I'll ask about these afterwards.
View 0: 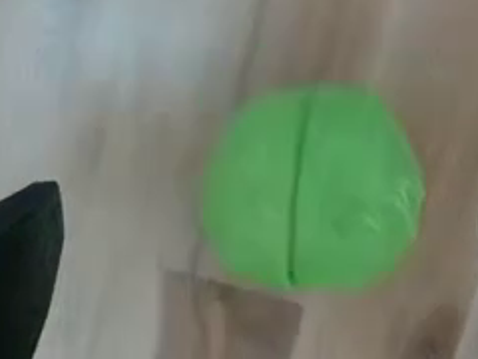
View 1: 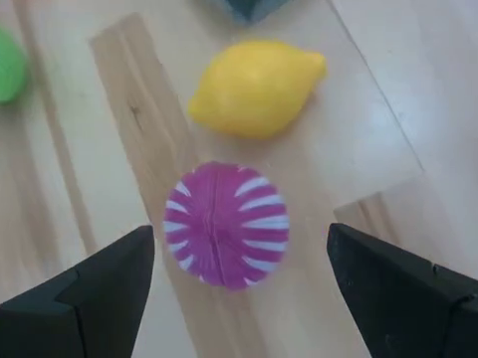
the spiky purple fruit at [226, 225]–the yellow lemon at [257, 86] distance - 2.3 inches
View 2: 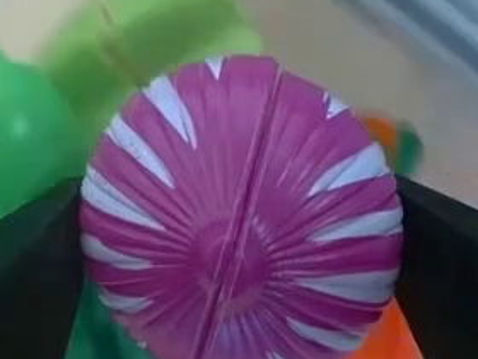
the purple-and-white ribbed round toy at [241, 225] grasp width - 2.1 inches
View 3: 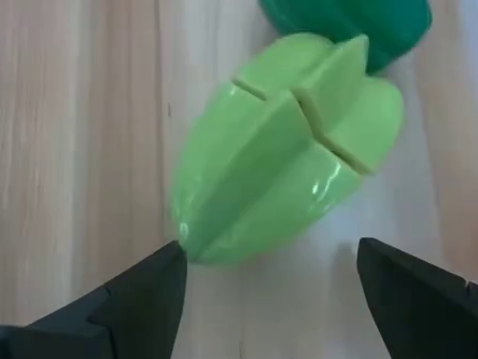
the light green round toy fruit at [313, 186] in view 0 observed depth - 5.4 inches
